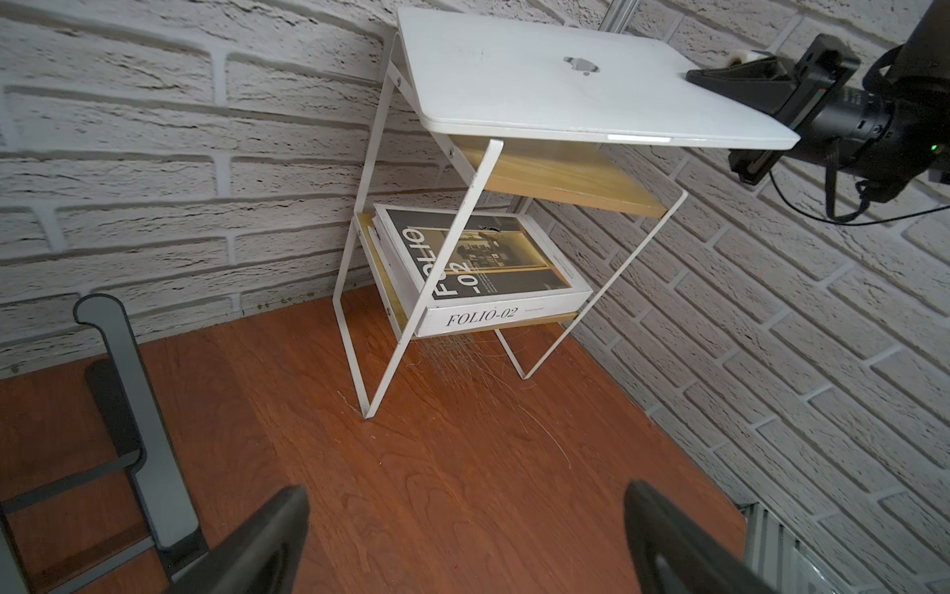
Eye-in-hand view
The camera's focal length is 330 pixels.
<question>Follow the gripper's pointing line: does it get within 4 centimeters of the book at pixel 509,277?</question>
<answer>No</answer>
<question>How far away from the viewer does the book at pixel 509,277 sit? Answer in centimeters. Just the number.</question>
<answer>41.3</answer>
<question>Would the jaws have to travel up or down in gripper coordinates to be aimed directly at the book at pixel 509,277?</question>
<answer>down</answer>
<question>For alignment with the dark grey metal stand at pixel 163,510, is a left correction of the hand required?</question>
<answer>Yes</answer>
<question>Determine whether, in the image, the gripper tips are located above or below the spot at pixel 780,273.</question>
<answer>Below</answer>
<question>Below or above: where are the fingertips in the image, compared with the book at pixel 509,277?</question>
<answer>Below</answer>
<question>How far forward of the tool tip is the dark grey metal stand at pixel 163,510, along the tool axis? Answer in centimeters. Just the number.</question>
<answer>11.5</answer>
